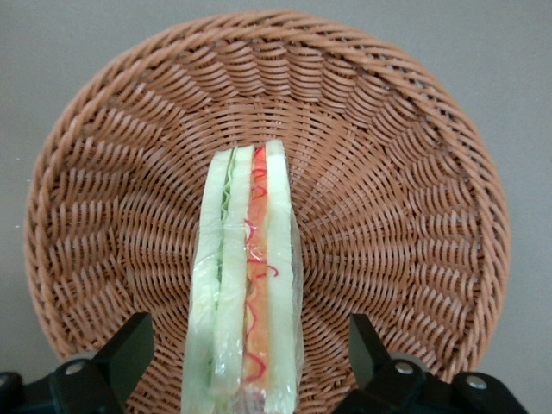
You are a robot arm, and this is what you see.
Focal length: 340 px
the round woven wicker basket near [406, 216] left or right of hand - Right
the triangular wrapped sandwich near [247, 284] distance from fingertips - 2 cm
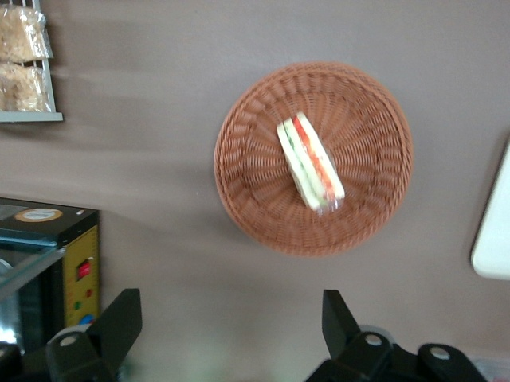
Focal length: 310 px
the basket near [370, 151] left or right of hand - Right
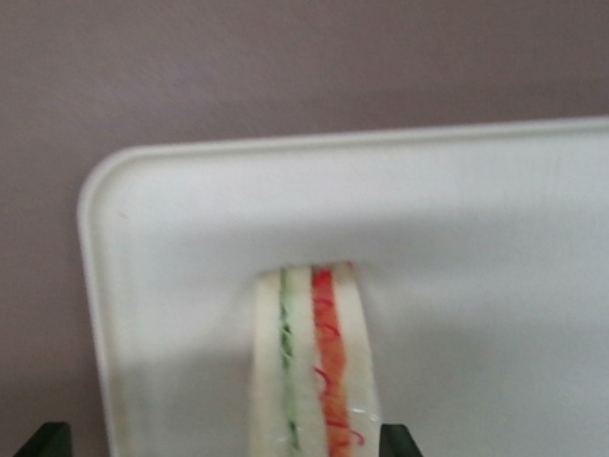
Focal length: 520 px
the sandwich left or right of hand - Right
